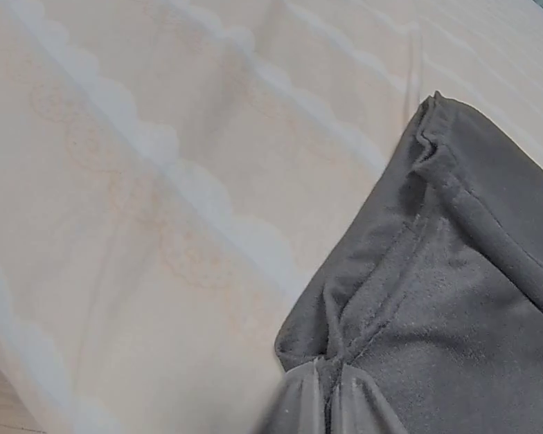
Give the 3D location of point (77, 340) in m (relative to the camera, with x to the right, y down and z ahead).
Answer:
(-0.055, 0.035, 0.094)

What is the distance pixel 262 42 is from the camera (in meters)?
0.189

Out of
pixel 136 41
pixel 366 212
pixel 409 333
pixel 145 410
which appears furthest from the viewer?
pixel 136 41

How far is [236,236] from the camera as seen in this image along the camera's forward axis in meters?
0.122

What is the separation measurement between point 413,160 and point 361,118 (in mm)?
36

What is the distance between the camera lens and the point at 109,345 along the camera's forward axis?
95 millimetres

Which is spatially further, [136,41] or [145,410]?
[136,41]

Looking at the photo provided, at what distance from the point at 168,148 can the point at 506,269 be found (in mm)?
153

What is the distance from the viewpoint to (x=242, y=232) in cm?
12.4

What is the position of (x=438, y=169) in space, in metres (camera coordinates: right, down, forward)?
(0.076, -0.021, 0.153)

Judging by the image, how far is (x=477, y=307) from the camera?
0.126 m

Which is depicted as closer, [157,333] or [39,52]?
[157,333]

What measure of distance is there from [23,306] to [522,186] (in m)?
0.234

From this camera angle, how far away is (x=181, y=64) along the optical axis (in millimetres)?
161

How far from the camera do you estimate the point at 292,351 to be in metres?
0.106

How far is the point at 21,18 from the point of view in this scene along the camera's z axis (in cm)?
15.1

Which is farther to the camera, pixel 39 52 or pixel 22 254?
pixel 39 52

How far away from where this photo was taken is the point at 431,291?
125 mm

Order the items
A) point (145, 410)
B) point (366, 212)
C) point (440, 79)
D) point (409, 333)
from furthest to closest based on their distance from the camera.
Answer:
point (440, 79) → point (366, 212) → point (409, 333) → point (145, 410)

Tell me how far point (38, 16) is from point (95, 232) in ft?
0.436

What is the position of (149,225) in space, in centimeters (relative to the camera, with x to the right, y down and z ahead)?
(-4.0, 0.3, 11.6)

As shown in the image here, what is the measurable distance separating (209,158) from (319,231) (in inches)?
1.97
